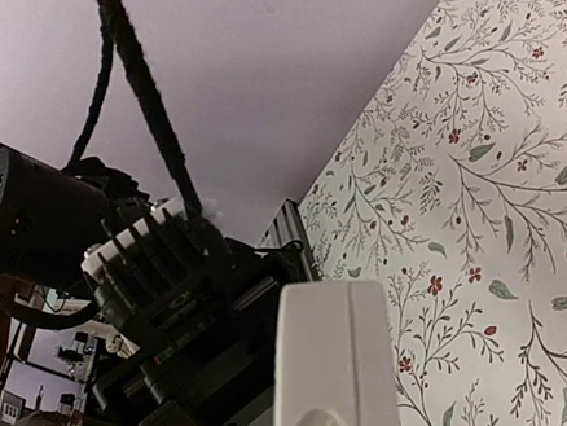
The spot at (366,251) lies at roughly 50.2 cm from the camera.
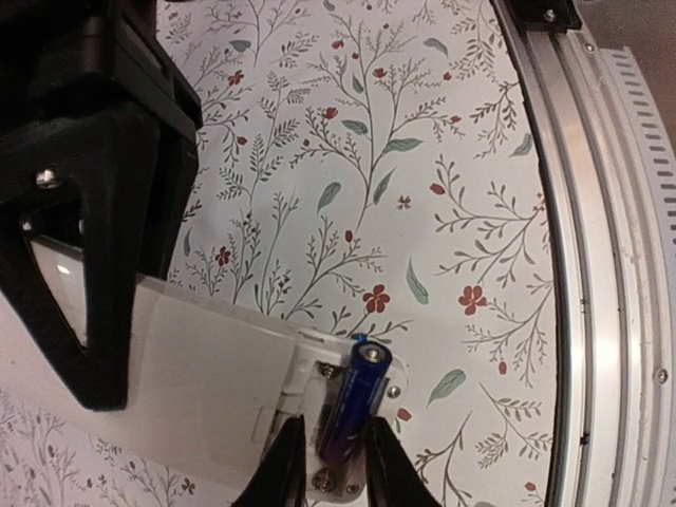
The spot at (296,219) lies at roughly 26.4 cm from the camera.
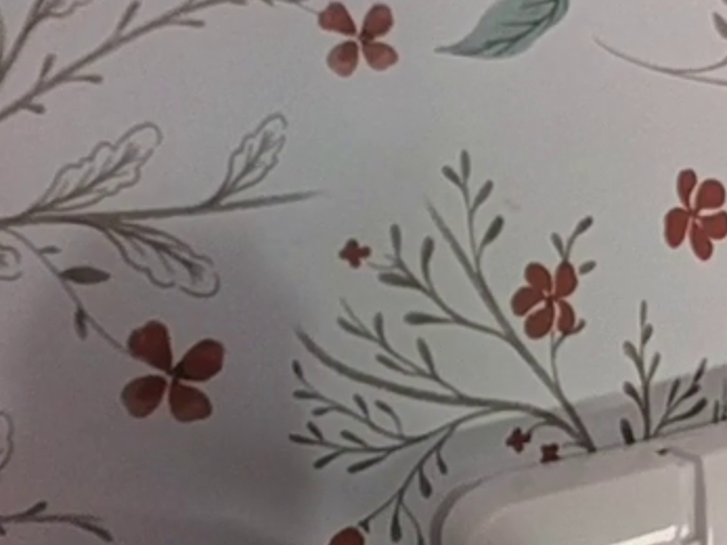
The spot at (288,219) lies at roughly 9.8 cm from the camera.
